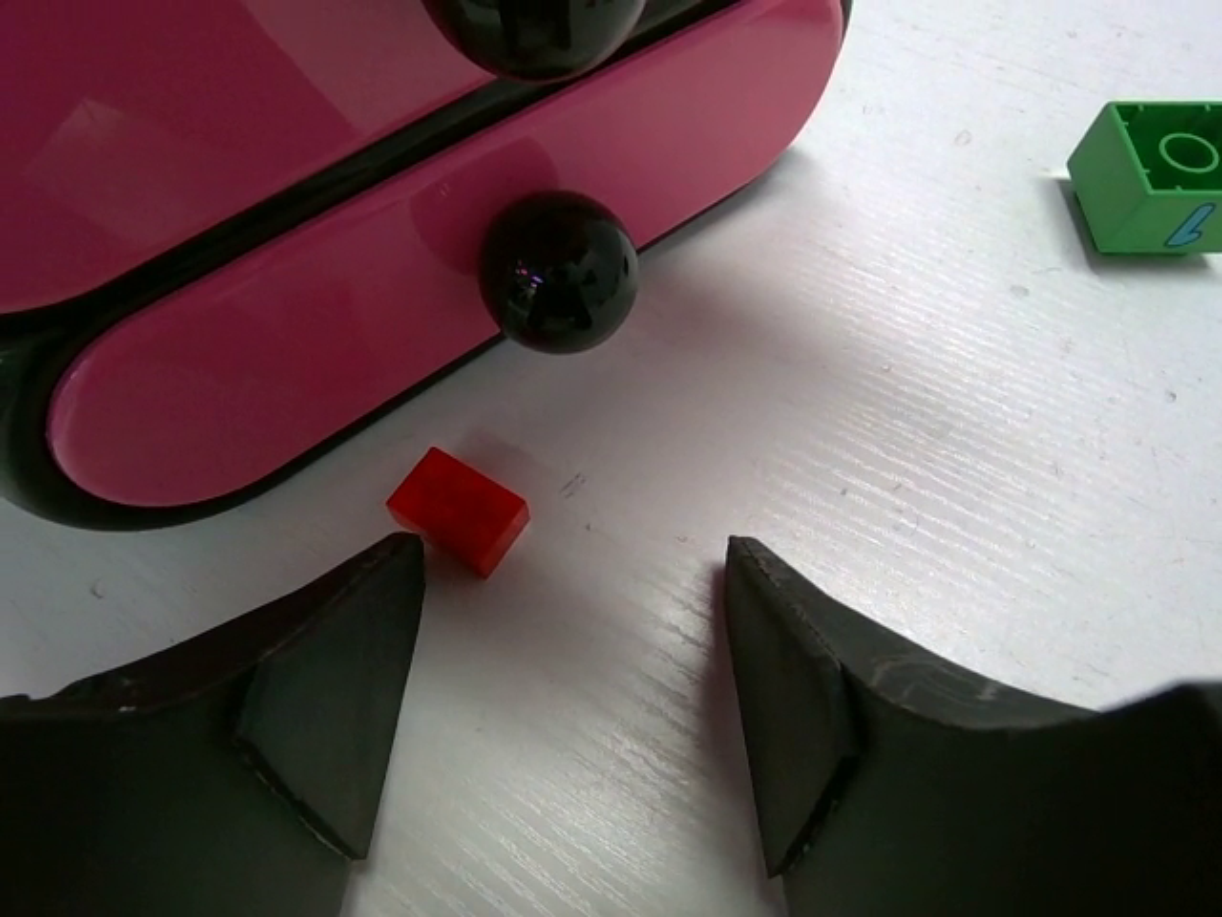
What would a ruler say the red lego at pixel (447,501) is, lengthwise?
26 millimeters
Give me the width of the round black knob at pixel (558,262), please.
29 millimeters
Could you work out the distance between the red lego at pixel (447,501) and the round black knob at pixel (558,262)?
52 millimeters
In the real world, how wide is the red lego at pixel (447,501)?
16 millimeters
